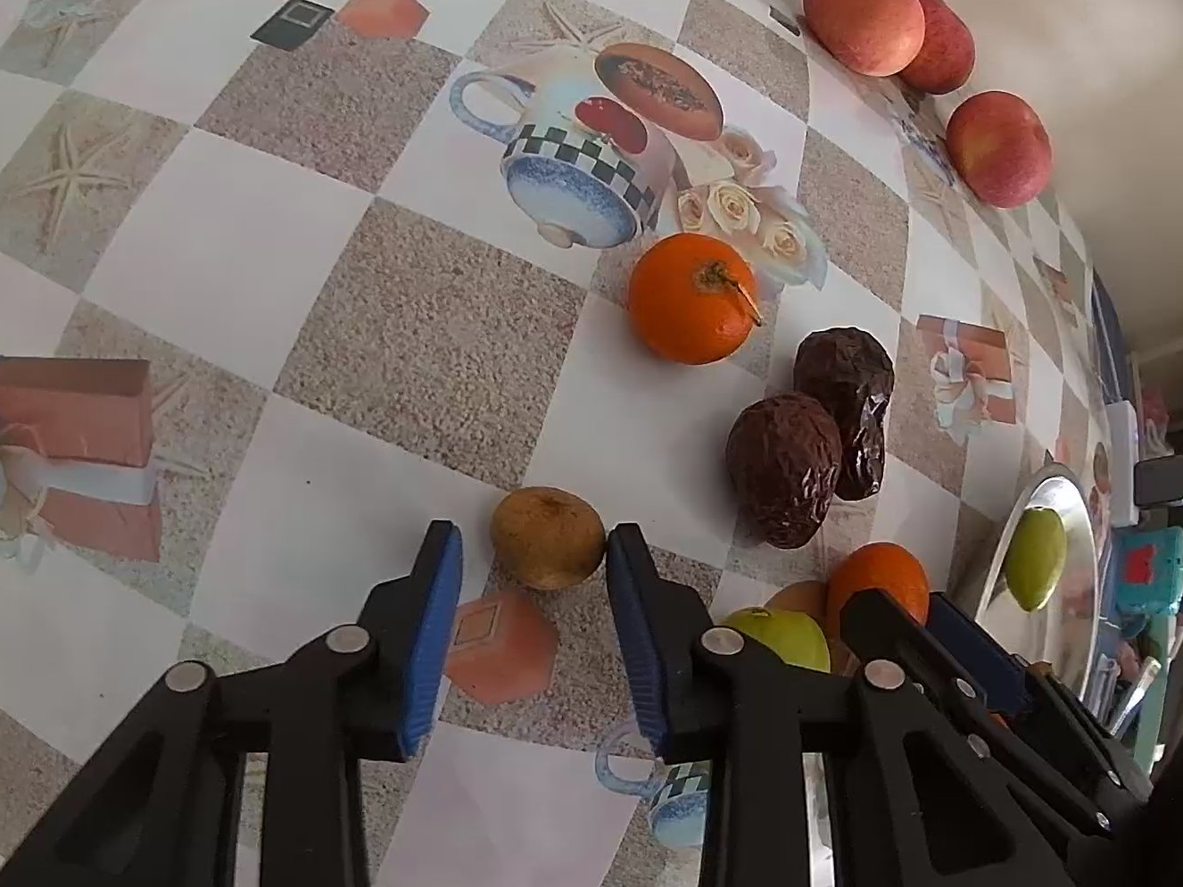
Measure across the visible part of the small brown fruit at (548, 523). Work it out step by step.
True size ≈ 2.4 cm
Endpoints: (548, 487), (548, 589)
Apparent size = 589 - 487 = 102 px
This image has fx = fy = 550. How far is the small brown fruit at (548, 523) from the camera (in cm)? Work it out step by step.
Distance = focal length × true size / apparent size = 550 × 2.4 / 102 = 12.9 cm
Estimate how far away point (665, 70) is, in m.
0.181
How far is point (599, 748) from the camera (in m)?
0.128
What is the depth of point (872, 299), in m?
0.189
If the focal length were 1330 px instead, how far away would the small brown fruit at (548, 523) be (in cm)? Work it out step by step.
Distance = focal length × true size / apparent size = 1330 × 2.4 / 102 = 31.3 cm
